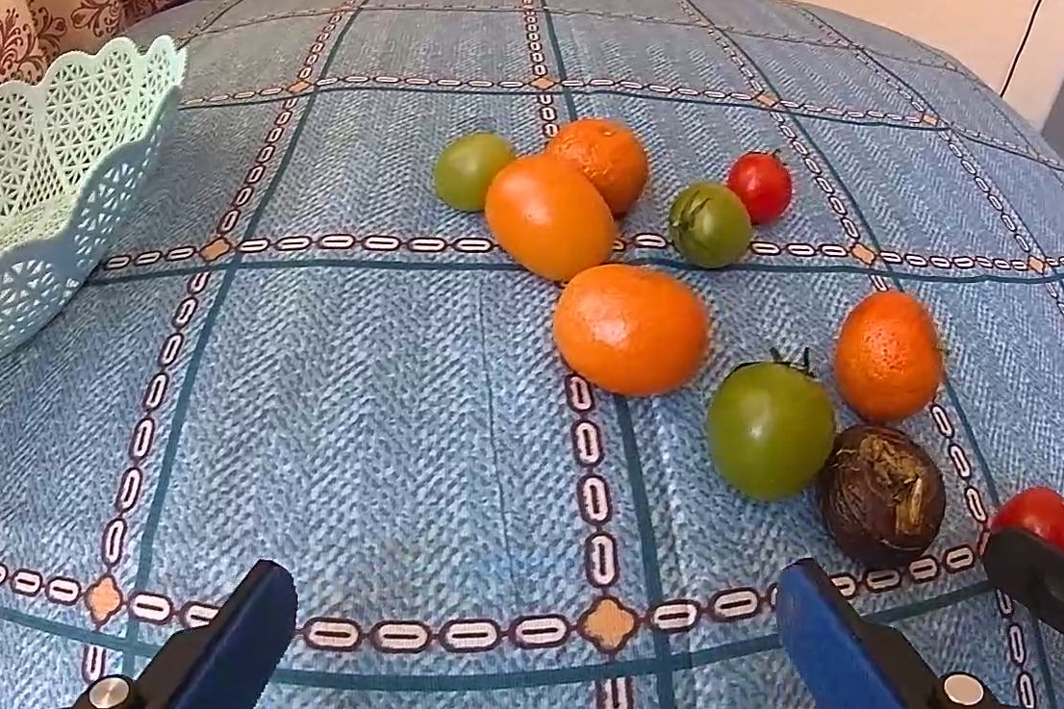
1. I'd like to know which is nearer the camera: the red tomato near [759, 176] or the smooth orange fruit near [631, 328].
the smooth orange fruit
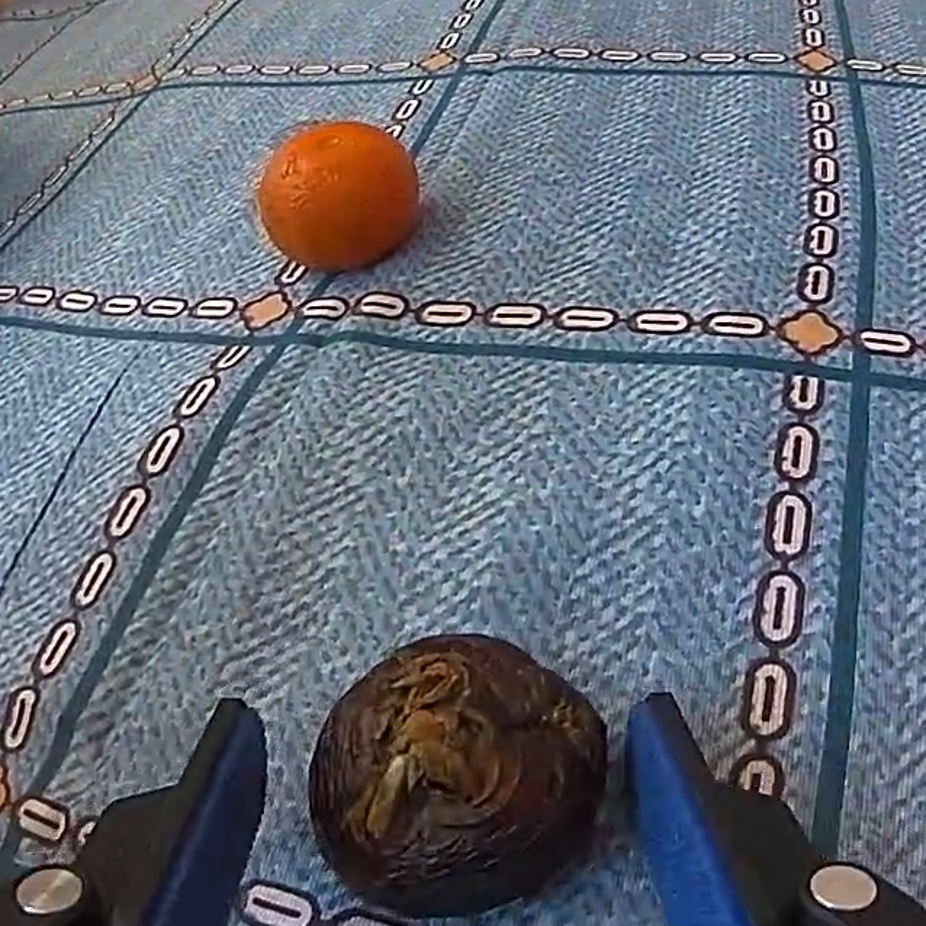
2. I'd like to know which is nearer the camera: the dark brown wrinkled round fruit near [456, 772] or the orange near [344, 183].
the dark brown wrinkled round fruit
